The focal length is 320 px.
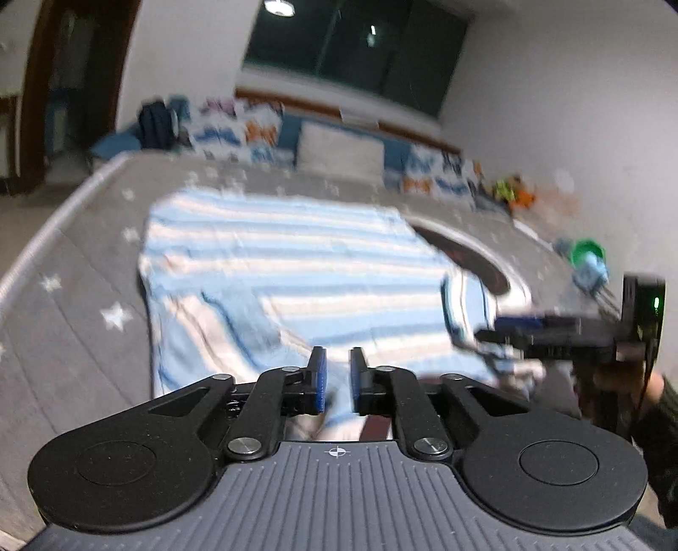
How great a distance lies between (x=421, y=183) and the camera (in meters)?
2.191

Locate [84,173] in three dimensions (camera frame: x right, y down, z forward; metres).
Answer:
(-2.136, -0.895, 1.927)

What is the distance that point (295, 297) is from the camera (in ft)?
0.915

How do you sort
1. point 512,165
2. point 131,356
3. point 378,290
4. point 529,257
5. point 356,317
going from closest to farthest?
point 131,356
point 356,317
point 378,290
point 529,257
point 512,165

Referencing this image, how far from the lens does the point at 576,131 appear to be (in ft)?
5.282

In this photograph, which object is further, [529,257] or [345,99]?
[345,99]

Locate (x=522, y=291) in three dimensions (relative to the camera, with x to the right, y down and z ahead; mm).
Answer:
(320, 19, 484)

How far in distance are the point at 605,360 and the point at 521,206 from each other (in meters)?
2.317

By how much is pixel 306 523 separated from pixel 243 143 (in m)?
1.898

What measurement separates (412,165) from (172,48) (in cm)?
190.0

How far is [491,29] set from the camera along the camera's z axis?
2132 mm

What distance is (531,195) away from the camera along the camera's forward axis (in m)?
2.038

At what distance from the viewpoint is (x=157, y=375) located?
16.7 centimetres

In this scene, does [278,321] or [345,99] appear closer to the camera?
[278,321]

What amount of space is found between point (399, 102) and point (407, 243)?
298.2cm

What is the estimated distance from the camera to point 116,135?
3.571 ft

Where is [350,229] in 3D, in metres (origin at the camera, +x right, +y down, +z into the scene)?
(0.018, -0.072, 0.448)

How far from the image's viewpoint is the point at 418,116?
2838 mm

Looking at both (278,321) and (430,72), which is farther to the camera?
(430,72)

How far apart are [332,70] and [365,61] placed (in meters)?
0.348

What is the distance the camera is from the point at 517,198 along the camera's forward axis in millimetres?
2114

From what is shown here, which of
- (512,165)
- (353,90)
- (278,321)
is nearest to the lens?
(278,321)

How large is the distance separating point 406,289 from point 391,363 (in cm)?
12.1
